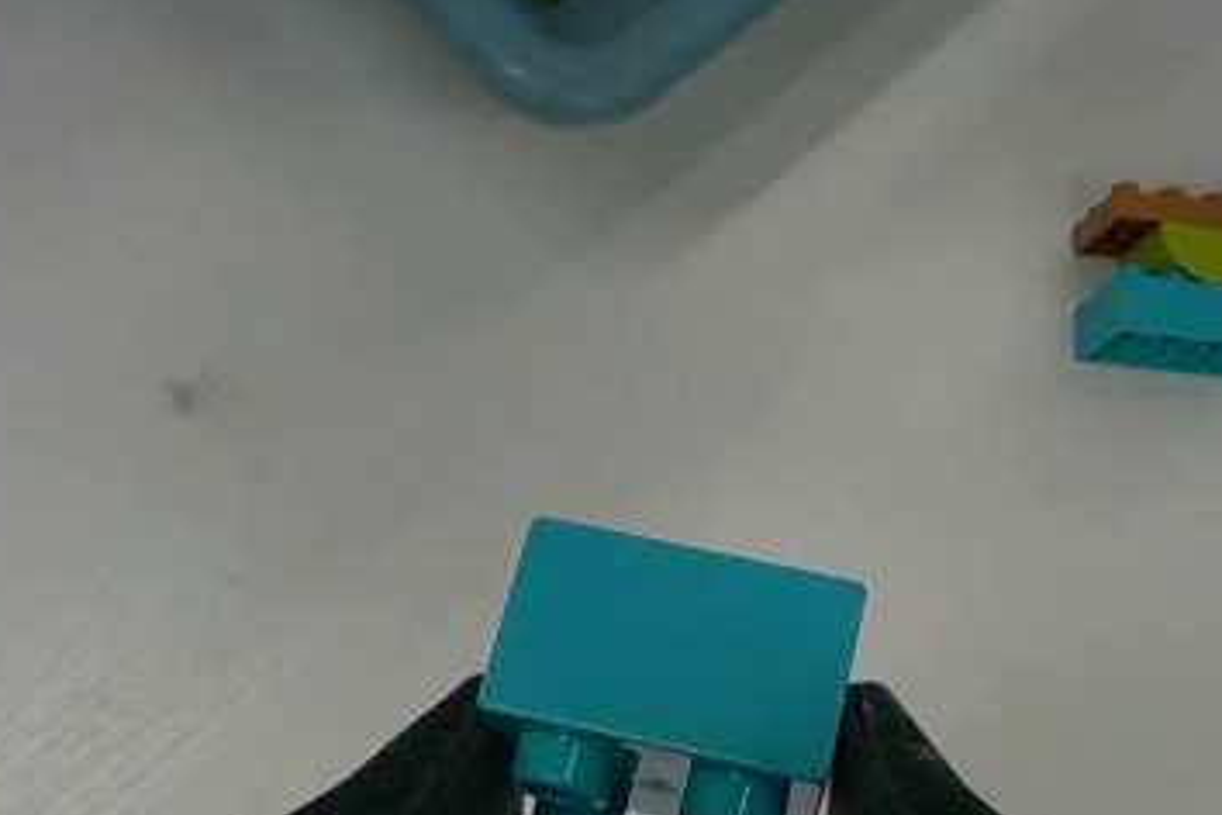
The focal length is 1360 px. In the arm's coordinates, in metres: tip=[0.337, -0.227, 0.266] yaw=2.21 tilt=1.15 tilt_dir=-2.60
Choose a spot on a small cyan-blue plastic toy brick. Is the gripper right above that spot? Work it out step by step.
Small cyan-blue plastic toy brick: pixel (667, 678)
Spot straight below the gripper: (660, 713)
Error right in the picture ≈ -0.005 m
Error up in the picture ≈ -0.002 m
Picture right, in the arm's axes = (cos(yaw), sin(yaw)) = (cos(2.21), sin(2.21)) = (-0.597, 0.803)
Picture up, in the arm's axes = (-sin(yaw), cos(yaw)) = (-0.803, -0.597)
Move = error right * picture right + error up * picture up = -0.005 * (-0.597, 0.803) + (-0.002) * (-0.803, -0.597) = (0.005, -0.003) m
Goal = tip + move = (0.337, -0.227) + (0.005, -0.003) = (0.342, -0.230) m
Distance to move = sqrt(0.005^2 + (-0.003)^2) = 0.006 m
Lined up (within 0.02 m)? 0.006 < 0.02, so yes
